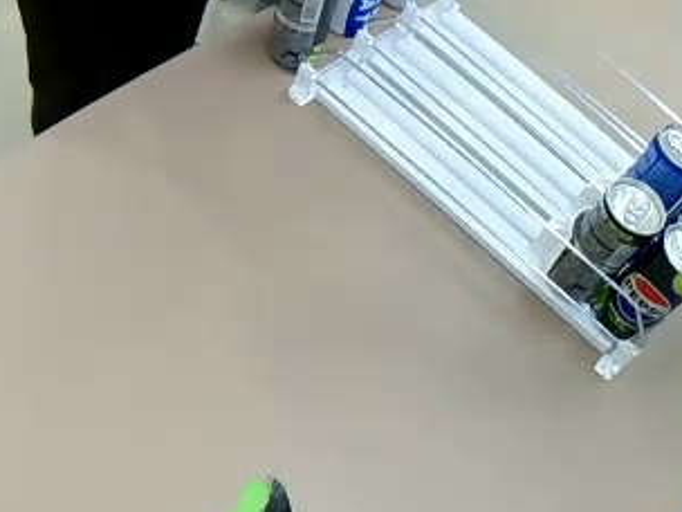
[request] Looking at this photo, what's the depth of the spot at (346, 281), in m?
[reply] 0.641m
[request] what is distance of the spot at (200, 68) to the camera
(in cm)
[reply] 71.7cm
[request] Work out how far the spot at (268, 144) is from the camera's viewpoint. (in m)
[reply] 0.690m
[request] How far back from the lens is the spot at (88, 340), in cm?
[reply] 56.8cm
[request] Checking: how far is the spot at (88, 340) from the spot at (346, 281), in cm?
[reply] 20.5cm
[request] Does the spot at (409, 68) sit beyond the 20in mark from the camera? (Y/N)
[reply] Y
